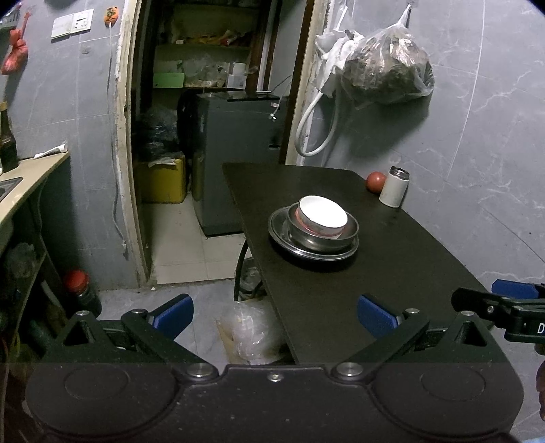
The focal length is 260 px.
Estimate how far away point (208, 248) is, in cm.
157.6
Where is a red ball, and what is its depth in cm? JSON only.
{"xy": [375, 179], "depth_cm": 72.7}
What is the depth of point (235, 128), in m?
1.270
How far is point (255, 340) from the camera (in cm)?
73.1
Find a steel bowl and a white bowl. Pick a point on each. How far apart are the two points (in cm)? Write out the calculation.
Steel bowl: at (303, 237), depth ≈ 40.5 cm
White bowl: at (320, 214), depth ≈ 41.9 cm
Difference in the image plane ≈ 4.9 cm
Depth difference = 41.9 − 40.5 = 1.4 cm
Distance = √(difference in the image plane² + depth difference²) = √(4.9² + 1.4²) = 5.1 cm
